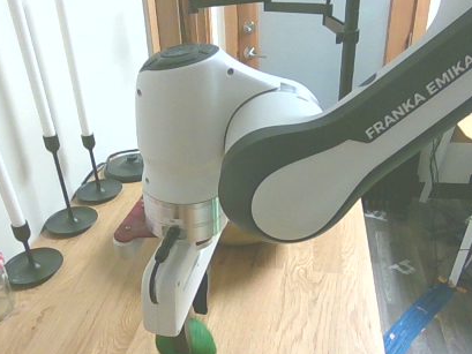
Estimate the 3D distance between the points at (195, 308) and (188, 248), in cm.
17.3
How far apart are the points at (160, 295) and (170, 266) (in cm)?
2.7
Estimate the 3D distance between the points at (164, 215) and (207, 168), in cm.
6.3
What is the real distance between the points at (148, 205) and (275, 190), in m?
0.170
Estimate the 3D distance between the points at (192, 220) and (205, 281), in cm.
15.5
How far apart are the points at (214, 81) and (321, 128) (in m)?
0.111
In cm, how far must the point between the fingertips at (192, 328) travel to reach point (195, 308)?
2.7
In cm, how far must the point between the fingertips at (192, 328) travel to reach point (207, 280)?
6.4
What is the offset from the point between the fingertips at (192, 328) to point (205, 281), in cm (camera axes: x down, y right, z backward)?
-6.1, 1.8, 1.2
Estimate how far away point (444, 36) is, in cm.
29.0
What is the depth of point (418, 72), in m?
0.293
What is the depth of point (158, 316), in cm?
43.0
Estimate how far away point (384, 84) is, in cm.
29.9
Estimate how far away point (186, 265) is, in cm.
43.7
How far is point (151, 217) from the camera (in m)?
0.450
